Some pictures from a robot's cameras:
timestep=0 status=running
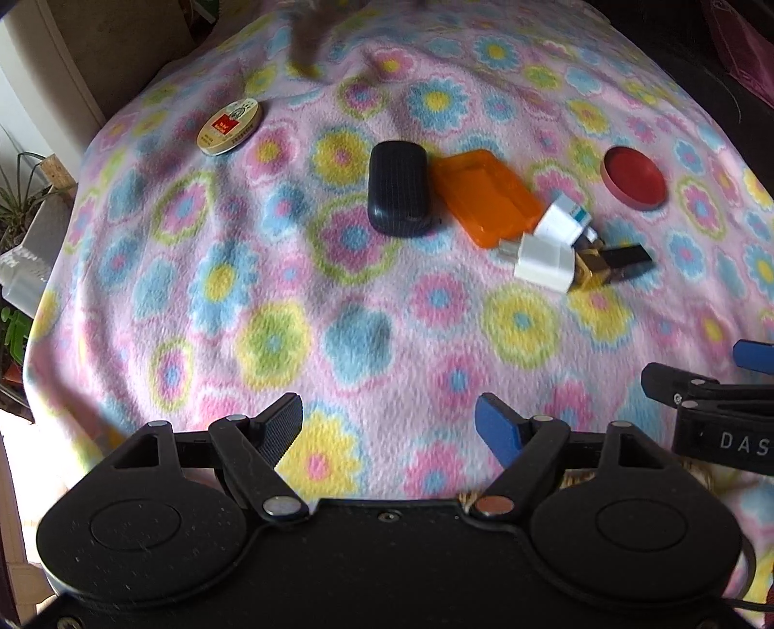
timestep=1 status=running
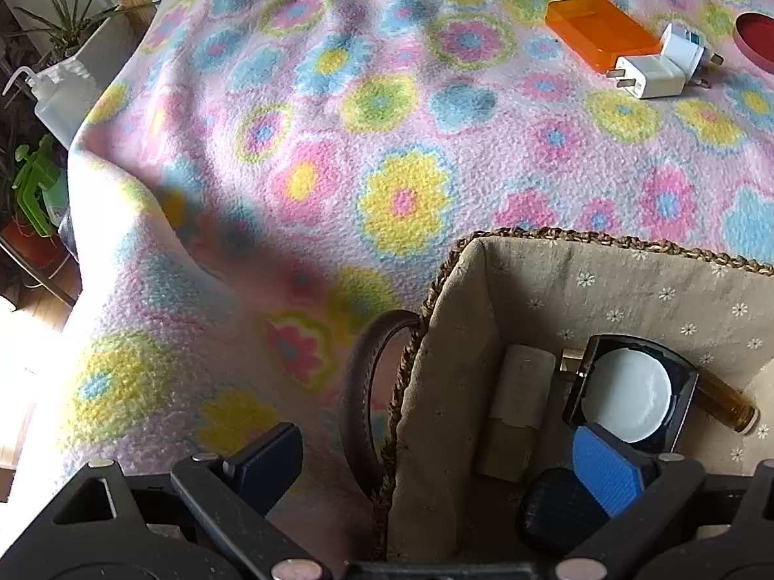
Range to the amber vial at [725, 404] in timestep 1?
10.1 inches
